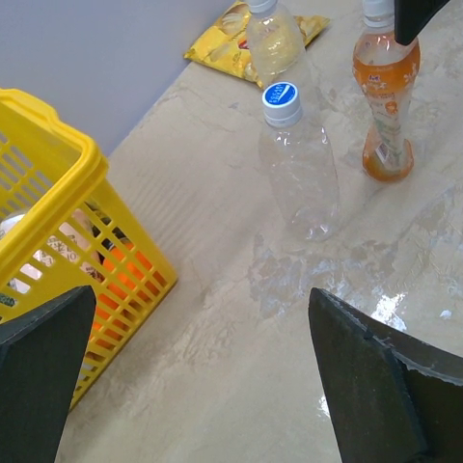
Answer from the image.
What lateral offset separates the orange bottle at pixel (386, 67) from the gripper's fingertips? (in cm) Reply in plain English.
Measured left/right from the fingertips, the orange bottle at pixel (386, 67) sits 15.6 cm right.

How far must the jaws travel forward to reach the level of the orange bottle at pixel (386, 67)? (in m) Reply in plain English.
For the fingertips to be even with the orange bottle at pixel (386, 67), the arm must advance 0.247 m.

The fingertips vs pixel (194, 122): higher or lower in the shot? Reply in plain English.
The fingertips are lower in the shot.

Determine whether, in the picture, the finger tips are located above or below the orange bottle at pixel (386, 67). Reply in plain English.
The finger tips appear below the orange bottle at pixel (386, 67) in the picture.

